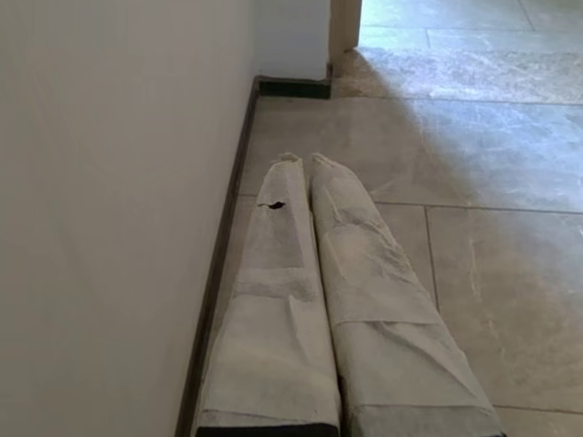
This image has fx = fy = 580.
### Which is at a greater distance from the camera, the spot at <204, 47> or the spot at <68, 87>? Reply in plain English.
Depth comparison of the spot at <204, 47> and the spot at <68, 87>: the farther is the spot at <204, 47>.

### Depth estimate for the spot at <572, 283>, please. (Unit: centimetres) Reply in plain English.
Measured from the camera, the spot at <572, 283> is 100.2 centimetres away.

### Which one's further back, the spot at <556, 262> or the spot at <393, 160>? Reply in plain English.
Of the spot at <556, 262> and the spot at <393, 160>, the more remote from the camera is the spot at <393, 160>.

